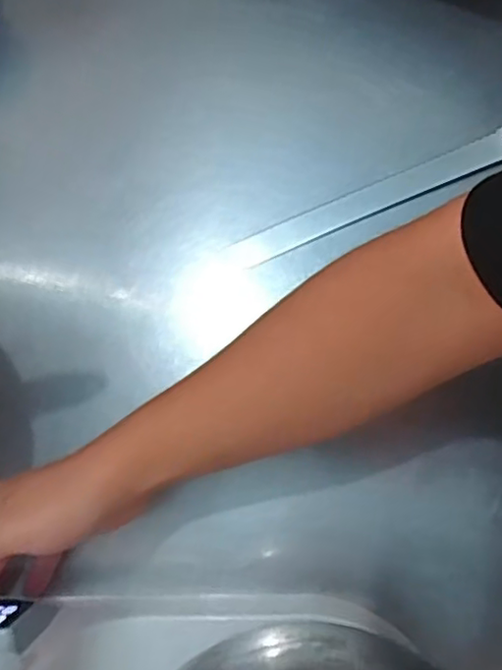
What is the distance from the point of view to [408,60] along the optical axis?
0.50m

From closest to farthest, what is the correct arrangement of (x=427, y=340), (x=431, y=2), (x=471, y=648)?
(x=427, y=340) < (x=471, y=648) < (x=431, y=2)

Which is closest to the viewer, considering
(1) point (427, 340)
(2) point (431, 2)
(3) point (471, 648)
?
(1) point (427, 340)

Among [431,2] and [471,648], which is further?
[431,2]

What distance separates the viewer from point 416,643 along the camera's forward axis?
16.92 inches

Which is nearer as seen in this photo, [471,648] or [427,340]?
[427,340]

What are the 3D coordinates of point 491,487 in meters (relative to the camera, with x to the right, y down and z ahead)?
(0.167, 0.101, 0.446)

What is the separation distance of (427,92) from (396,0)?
95mm

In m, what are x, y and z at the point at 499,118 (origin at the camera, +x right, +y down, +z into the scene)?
(0.200, -0.176, 0.484)

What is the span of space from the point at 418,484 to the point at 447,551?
4.6cm

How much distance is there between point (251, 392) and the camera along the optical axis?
337mm

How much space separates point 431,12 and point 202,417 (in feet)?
1.33

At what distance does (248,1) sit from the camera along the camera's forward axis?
521 mm

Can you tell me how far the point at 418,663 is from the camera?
34.1 centimetres

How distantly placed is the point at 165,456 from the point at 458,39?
413 millimetres

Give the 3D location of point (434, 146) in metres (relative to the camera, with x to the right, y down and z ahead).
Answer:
(0.148, -0.155, 0.488)

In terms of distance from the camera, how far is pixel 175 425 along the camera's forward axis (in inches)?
13.59

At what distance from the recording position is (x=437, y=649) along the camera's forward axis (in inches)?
16.88

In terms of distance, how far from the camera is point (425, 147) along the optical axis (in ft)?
1.61

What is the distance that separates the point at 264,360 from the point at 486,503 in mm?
217

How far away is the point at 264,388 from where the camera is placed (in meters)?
0.34

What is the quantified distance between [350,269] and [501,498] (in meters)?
0.23
